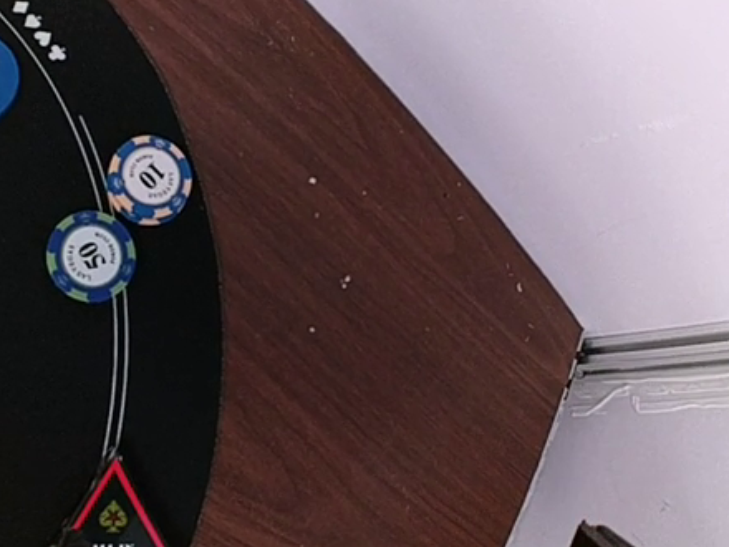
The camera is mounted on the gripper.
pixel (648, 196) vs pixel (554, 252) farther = pixel (554, 252)
